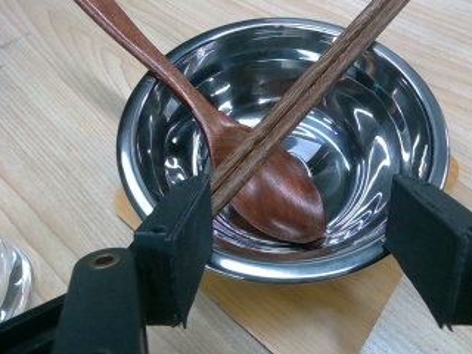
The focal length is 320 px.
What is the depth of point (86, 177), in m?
0.179
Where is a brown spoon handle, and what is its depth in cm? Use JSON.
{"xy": [118, 18], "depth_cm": 14.3}
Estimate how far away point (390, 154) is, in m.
0.148
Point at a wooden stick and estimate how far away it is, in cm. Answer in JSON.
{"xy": [236, 170], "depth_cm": 11.2}
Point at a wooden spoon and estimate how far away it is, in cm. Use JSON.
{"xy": [278, 201], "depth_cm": 14.3}
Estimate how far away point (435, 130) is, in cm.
13.1
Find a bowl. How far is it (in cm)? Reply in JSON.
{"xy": [370, 136], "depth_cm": 16.0}
